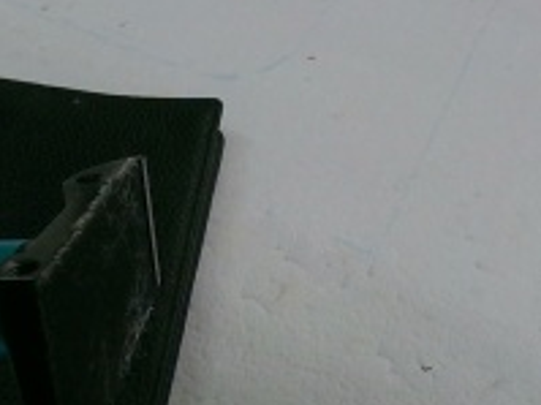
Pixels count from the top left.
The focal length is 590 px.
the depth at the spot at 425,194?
approx. 21.2 cm
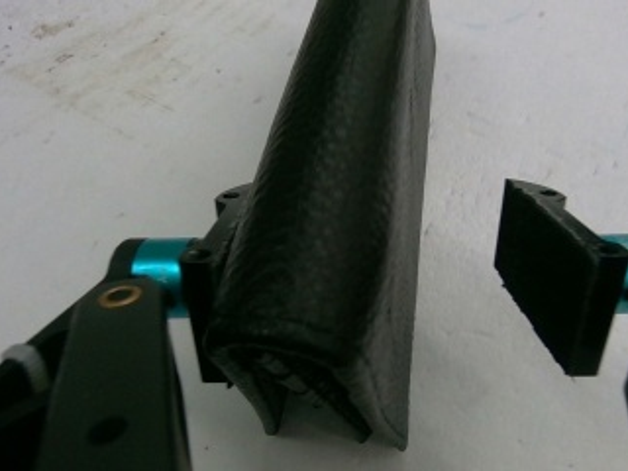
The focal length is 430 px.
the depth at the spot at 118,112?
approx. 20.6 cm
